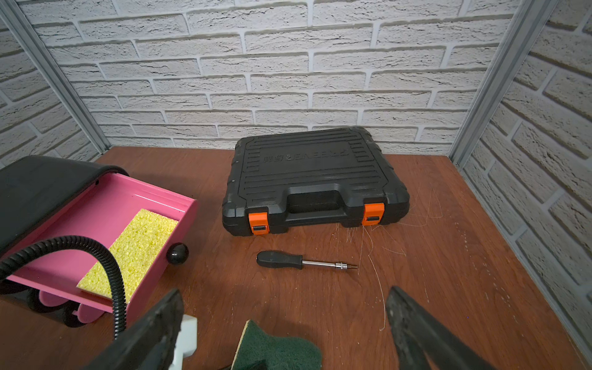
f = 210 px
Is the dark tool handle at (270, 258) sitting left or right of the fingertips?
left
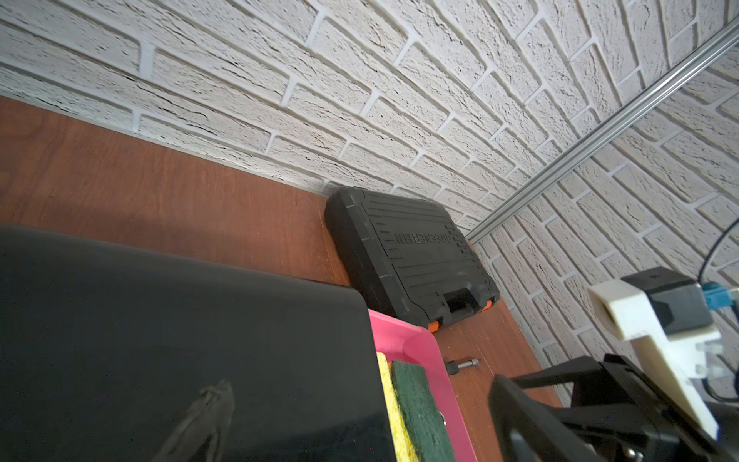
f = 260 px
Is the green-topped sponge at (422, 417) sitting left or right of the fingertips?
right
